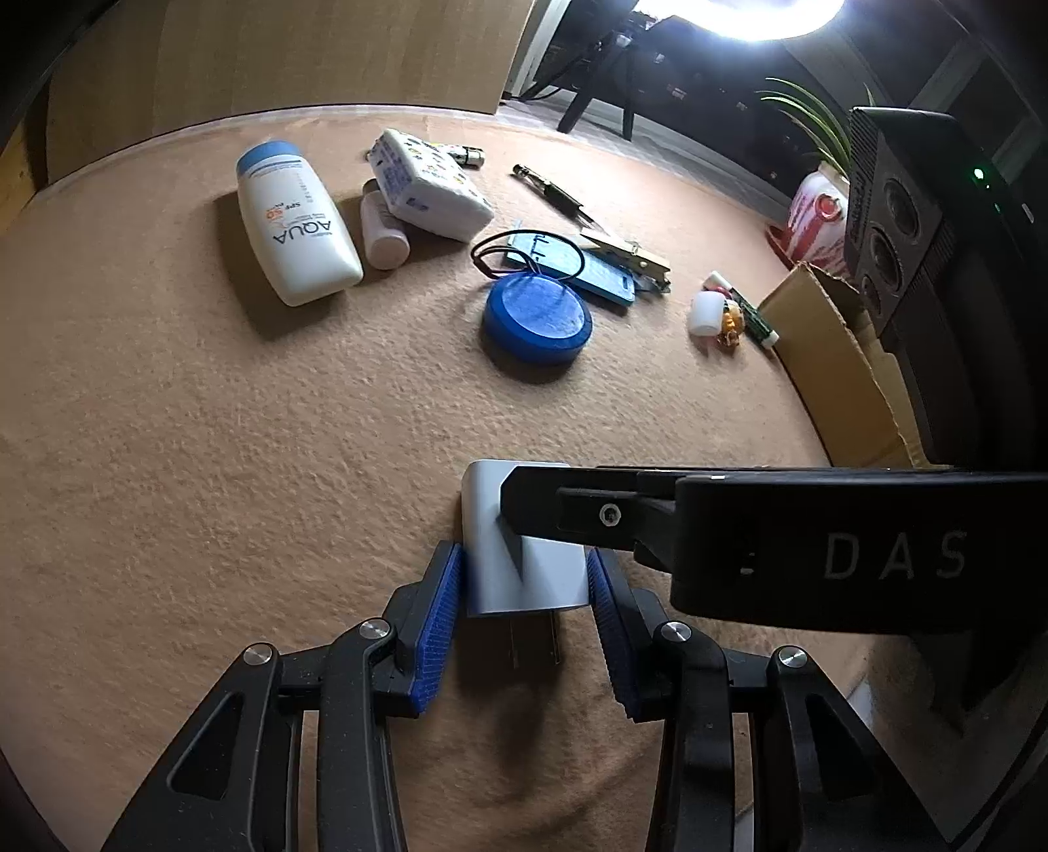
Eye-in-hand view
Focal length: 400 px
> Which horizontal direction does the blue disc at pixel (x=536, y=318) take toward the white bottle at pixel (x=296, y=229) in this image, right or left?
left
> Does the blue disc have a width larger than 0.03 m? Reply YES or NO.
YES
